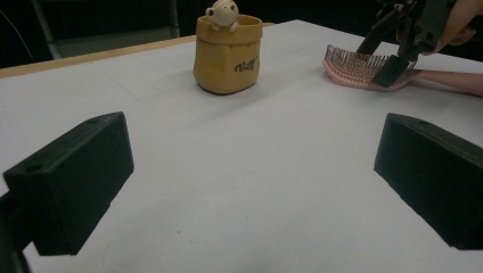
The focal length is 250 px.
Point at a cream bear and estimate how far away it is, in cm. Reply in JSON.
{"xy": [222, 13], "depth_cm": 24.4}
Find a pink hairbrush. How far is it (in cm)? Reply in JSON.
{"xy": [352, 67], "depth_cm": 34.5}
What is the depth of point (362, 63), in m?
0.341
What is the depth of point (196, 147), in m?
0.220
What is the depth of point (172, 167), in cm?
19.8
